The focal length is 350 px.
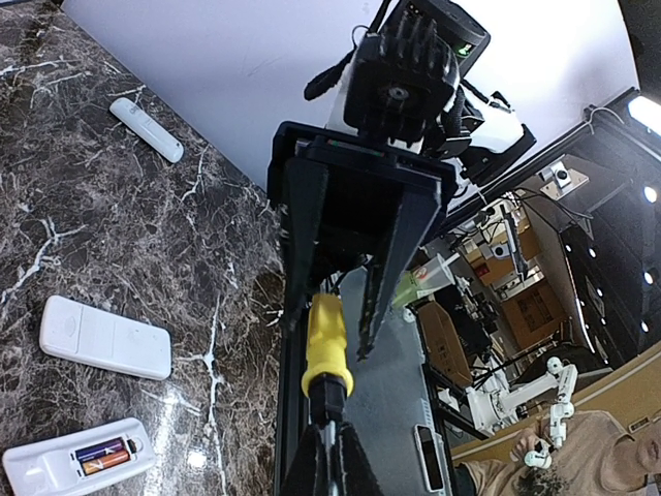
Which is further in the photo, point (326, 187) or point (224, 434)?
point (224, 434)

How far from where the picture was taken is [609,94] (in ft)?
2.006

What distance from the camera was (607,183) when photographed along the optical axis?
62.7 cm

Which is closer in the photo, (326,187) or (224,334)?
(326,187)

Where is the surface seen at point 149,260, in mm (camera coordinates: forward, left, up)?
(386, 204, -13)

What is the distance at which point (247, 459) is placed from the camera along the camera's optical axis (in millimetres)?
340

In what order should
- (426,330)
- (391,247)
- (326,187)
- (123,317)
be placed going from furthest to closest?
(426,330), (123,317), (326,187), (391,247)

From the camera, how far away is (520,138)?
412 millimetres

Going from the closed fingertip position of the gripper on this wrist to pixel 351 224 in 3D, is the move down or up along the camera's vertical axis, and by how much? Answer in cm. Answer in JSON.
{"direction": "up", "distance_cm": 6.8}

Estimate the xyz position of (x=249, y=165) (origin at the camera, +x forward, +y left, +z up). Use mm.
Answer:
(751, 158, 183)

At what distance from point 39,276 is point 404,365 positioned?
2.486 feet

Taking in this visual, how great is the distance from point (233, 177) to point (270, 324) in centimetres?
29.8

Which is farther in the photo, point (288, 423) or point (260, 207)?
point (260, 207)

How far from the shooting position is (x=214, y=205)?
0.555 metres

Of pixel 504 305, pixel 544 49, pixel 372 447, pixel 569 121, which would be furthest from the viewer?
pixel 504 305

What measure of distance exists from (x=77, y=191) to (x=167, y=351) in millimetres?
214

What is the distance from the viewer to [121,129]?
1.489 ft

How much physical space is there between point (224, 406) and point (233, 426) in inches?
0.97

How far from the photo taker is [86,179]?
359 millimetres

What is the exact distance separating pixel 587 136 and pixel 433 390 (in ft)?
2.533

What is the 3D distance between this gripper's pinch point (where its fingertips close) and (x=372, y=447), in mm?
520

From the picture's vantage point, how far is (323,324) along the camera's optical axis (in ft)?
0.490

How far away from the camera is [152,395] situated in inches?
11.75

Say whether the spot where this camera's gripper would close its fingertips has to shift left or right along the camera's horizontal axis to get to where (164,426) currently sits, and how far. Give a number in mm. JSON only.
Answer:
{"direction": "left", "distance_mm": 153}

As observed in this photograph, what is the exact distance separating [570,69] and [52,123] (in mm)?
969

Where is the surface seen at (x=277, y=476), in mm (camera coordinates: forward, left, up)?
(354, 52, -265)

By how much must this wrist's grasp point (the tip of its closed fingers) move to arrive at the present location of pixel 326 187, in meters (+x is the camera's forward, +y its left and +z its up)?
(0.092, 0.000, 0.086)
